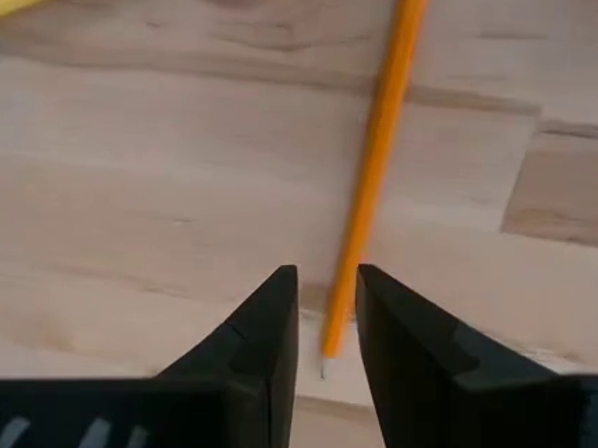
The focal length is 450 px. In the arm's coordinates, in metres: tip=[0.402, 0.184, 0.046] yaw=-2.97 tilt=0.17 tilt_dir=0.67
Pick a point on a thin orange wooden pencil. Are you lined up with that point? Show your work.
Thin orange wooden pencil: pixel (377, 136)
Where the gripper would land: (342, 198)
Gap right in the image ≈ 0.009 m
Gap up in the image ≈ 0.023 m
Image right, in the arm's axes = (cos(yaw), sin(yaw)) = (cos(-2.97), sin(-2.97)) = (-0.985, -0.171)
Image up, in the arm's axes = (-sin(yaw), cos(yaw)) = (0.171, -0.985)
Move = gap right × image right + gap up × image up = 0.009 × (-0.985, -0.171) + 0.023 × (0.171, -0.985) = (-0.005, -0.024) m
New position = tip + move = (0.402, 0.184) + (-0.005, -0.024) = (0.397, 0.160) m
Length of the move = √((-0.005)² + (-0.024)²) = 0.025 m
Lined up (within 0.02 m)? 0.025 ≥ 0.02, so no
